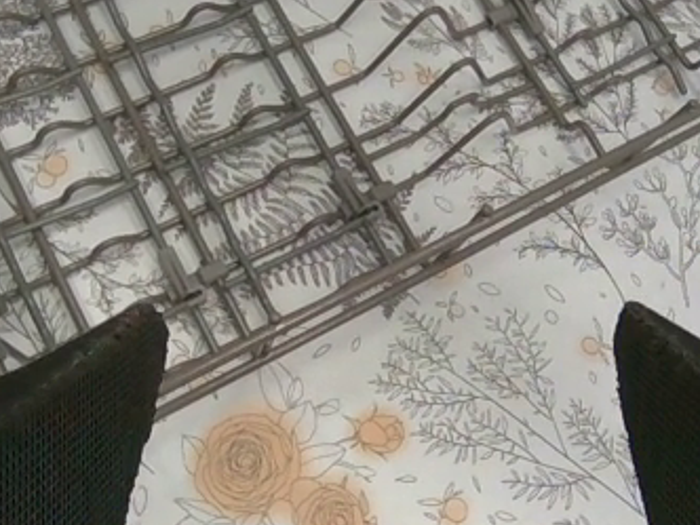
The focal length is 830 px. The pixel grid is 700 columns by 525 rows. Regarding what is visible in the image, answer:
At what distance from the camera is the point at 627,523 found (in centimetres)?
36.0

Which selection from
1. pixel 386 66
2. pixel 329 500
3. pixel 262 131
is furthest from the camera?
pixel 386 66

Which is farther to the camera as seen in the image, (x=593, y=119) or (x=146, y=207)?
(x=593, y=119)

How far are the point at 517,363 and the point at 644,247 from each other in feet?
0.29

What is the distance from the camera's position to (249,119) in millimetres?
373

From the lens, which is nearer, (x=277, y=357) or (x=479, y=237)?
(x=277, y=357)

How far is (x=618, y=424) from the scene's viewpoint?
1.219 feet

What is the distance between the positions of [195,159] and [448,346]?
0.14 m

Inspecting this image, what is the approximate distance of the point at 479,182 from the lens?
0.39m

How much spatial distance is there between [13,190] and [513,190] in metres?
0.22

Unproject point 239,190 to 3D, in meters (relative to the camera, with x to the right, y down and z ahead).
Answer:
(-0.049, -0.032, 0.369)

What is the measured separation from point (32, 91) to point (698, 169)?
0.32 meters

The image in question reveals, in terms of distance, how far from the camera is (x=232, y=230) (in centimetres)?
35.7

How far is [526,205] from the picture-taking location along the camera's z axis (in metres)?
0.37

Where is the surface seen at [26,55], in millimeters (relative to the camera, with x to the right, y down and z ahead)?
(-146, -94, 376)

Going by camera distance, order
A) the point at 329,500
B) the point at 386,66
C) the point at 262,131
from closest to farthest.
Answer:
the point at 329,500, the point at 262,131, the point at 386,66

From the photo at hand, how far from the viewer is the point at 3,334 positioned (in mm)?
342

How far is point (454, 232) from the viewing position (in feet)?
1.22

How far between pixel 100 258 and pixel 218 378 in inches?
2.82

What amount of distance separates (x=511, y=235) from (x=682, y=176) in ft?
0.38

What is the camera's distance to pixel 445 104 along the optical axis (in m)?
0.40

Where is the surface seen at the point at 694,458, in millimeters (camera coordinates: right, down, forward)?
(46, 26, 109)
